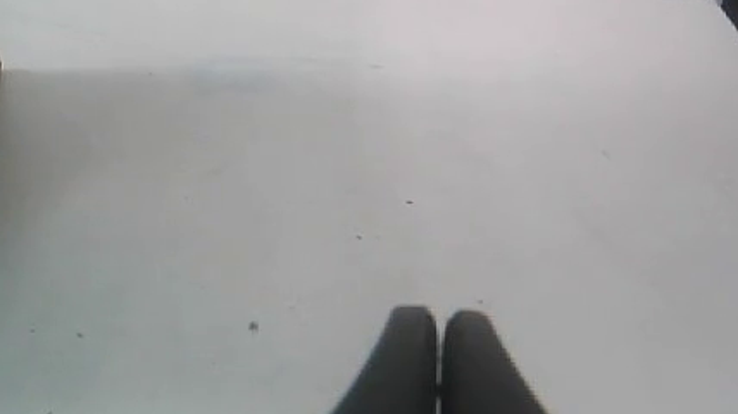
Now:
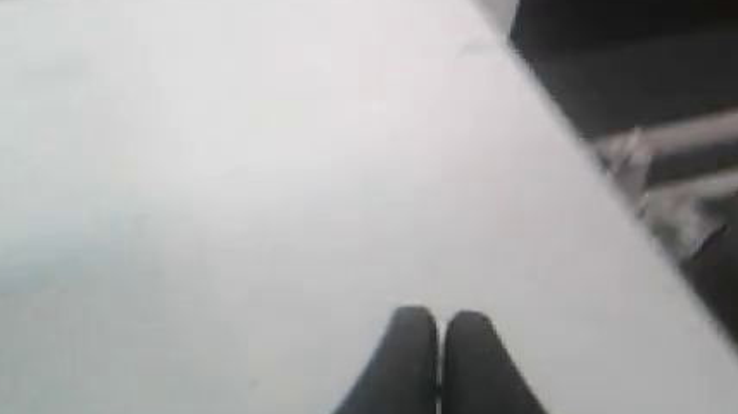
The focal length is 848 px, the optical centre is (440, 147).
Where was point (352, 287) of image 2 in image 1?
[538, 138]
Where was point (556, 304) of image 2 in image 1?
out of view
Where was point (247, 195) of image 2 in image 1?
[448, 56]
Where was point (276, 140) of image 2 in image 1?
[481, 24]
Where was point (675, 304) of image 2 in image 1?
out of view
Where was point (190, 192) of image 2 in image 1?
[397, 44]
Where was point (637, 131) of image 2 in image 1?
out of view
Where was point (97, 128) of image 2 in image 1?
out of view
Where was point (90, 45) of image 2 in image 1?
out of view
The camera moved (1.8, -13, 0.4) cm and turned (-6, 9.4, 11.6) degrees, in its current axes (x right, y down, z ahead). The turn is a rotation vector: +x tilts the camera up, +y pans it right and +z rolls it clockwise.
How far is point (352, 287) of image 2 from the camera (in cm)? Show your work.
Match in image 1: (538, 138)
Lens distortion: small
With the camera's turn undone = (538, 138) rotated by (6, -9.4, -11.6) degrees = (387, 44)
Shift in y = 44 - 287 = -243 px
Pixels from centre = 44 - 147 = -103 px
Depth = (focal length * move down - pixels from centre * move ahead) / shift = (848 * (-13) - (-103) * 0.4) / (-243) = (-11024 - (-41.2)) / (-243) = -10982.8 / (-243) = 45.2 cm
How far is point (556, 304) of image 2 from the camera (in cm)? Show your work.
Match in image 1: out of view, so can't triangulate
Depth ~ 45.0 cm
